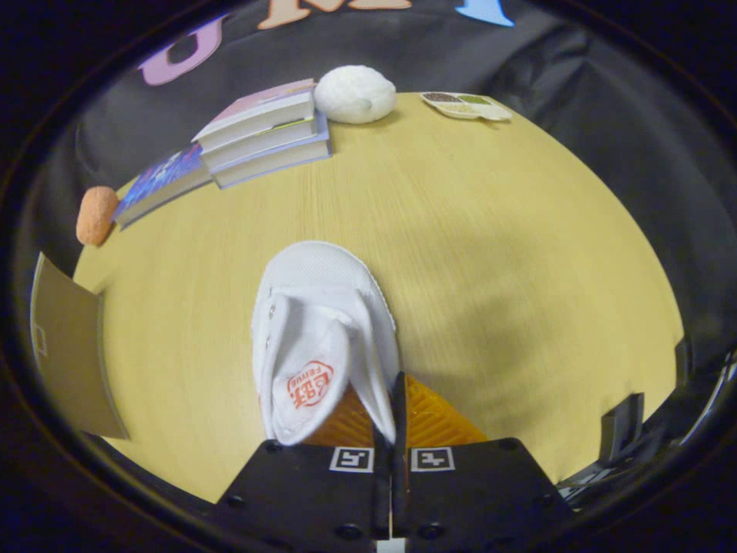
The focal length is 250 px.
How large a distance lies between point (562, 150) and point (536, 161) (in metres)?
0.135

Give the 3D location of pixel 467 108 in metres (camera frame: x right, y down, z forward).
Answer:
(0.174, -0.373, 0.350)

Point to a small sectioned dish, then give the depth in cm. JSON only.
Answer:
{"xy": [467, 105], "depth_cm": 36.0}

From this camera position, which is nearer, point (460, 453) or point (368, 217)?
point (460, 453)

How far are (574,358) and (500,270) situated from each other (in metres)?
0.119

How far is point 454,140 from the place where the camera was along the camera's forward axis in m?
0.312

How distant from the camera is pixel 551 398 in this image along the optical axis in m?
0.143

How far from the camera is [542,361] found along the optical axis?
0.525 ft

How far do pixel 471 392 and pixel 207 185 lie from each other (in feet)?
1.480

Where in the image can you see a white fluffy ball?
(355, 94)

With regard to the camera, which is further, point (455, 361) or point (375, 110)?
point (375, 110)

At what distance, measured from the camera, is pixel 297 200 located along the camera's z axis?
263 millimetres

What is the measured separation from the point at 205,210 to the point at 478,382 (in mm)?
382

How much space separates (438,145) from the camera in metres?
0.305

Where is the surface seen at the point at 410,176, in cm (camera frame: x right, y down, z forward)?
(4.6, -13.4, 26.9)

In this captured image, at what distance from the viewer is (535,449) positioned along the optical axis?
0.121 m

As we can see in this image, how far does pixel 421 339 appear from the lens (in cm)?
18.0

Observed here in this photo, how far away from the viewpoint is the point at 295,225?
24.4 cm

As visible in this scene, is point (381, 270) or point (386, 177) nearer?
point (381, 270)
